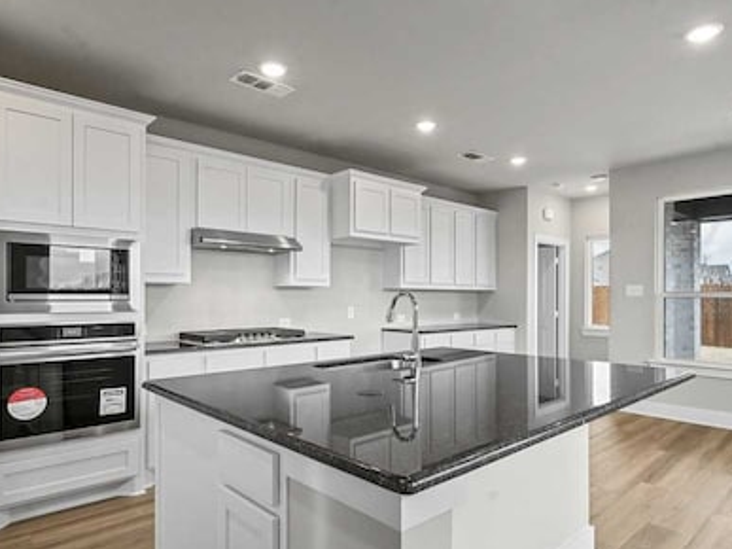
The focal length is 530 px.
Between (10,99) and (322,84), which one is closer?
(10,99)

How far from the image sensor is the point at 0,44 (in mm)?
3028

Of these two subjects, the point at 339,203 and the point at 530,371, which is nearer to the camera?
the point at 530,371

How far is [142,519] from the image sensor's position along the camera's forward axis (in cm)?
289

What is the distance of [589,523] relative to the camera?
2.58m

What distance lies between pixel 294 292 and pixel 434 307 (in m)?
2.11

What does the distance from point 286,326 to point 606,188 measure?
14.9 feet

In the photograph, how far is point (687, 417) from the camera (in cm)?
498

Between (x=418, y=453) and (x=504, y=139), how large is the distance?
4.07 metres

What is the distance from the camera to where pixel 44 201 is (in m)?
3.01

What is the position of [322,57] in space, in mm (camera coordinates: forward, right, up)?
(3160, -251, 1267)

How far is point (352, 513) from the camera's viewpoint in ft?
3.95

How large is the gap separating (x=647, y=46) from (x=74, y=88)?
3589 mm

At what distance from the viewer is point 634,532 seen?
8.66 feet

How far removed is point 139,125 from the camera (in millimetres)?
3422

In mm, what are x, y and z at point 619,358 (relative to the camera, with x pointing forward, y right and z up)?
(5524, 2722, -912)

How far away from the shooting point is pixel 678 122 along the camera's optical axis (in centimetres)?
416

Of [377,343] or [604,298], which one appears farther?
[604,298]

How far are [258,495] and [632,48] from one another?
3.00 metres

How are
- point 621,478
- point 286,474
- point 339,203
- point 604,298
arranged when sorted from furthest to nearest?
point 604,298 > point 339,203 > point 621,478 > point 286,474

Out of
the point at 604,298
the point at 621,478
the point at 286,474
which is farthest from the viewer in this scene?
the point at 604,298

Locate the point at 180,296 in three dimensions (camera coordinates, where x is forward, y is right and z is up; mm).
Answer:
(4166, -1453, -181)

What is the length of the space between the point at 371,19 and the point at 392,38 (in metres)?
0.22
